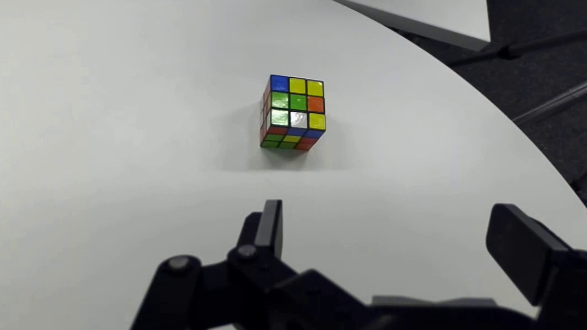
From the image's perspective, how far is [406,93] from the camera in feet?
1.505

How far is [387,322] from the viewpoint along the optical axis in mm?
76

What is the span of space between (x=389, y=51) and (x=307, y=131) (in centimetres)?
19.8

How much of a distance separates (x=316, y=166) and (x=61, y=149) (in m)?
0.236

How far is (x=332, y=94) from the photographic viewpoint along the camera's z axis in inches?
16.90

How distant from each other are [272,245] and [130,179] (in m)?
0.260

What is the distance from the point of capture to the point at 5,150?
324mm

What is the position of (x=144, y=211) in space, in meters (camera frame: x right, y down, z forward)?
(-0.132, 0.042, 0.336)

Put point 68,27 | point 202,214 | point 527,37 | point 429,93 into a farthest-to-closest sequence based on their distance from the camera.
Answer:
point 527,37, point 429,93, point 68,27, point 202,214

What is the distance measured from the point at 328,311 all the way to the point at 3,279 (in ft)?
1.042

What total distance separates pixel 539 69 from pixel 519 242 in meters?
1.900

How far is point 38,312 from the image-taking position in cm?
29.2

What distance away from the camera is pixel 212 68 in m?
0.400

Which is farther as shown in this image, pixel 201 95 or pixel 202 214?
pixel 201 95

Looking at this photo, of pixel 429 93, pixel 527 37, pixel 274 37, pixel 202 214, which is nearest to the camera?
pixel 202 214

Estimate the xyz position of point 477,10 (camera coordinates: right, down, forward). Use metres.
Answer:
(0.270, -0.227, 0.552)

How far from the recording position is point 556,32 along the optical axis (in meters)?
1.788

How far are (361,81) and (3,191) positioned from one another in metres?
0.366

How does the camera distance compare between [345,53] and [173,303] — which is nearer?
[173,303]

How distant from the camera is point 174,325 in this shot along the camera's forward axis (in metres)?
0.085

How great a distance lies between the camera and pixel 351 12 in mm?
476

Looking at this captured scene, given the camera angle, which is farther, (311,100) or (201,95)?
(201,95)

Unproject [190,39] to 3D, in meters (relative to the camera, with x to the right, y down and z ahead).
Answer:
(-0.108, -0.133, 0.404)
